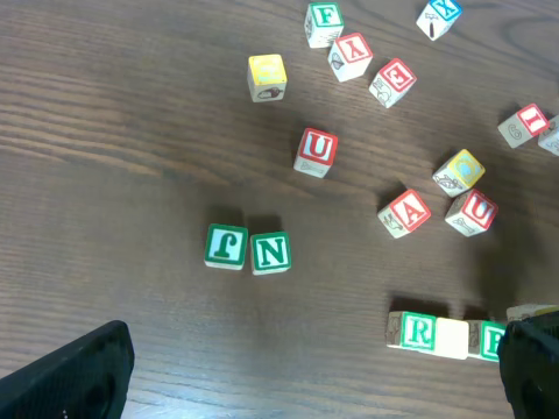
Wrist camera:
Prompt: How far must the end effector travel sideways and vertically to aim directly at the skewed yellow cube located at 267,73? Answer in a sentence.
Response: The alignment correction needed for the skewed yellow cube located at 267,73 in the tool frame is 0.041 meters left and 0.032 meters up.

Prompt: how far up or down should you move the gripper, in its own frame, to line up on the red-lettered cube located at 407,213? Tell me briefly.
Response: The gripper should go 0.077 meters down.

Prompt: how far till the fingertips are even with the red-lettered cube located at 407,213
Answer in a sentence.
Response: Counting only the direction the gripper points, the red-lettered cube located at 407,213 is ahead of the jaw tips by 0.226 meters.

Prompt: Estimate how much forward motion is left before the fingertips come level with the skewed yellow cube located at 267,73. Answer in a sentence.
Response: Looking down the gripper's axis, the fingertips are behind the skewed yellow cube located at 267,73 by 0.290 meters.

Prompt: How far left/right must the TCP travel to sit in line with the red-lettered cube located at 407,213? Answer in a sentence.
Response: Measured sideways from the fingers, the position of the red-lettered cube located at 407,213 is 0.083 meters right.

